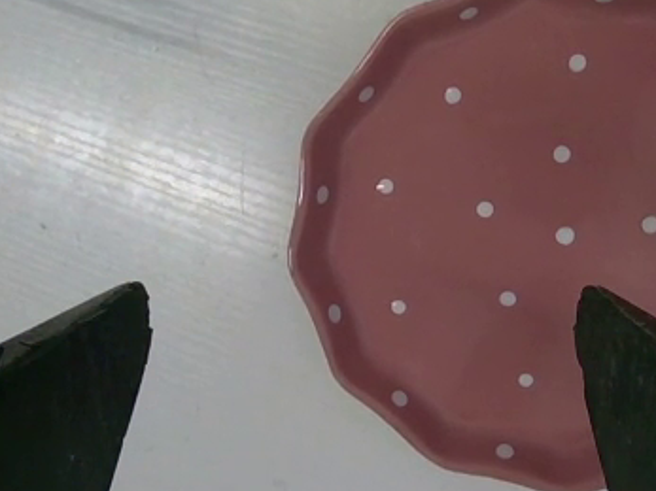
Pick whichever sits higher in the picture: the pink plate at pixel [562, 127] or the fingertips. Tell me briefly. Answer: In the picture, the pink plate at pixel [562, 127] appears higher than the fingertips.
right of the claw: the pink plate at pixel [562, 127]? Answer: yes
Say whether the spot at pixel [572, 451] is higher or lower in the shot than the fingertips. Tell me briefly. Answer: In the shot, the spot at pixel [572, 451] appears lower than the fingertips.
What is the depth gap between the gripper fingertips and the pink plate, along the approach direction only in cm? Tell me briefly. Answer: Approximately 11.7 cm.
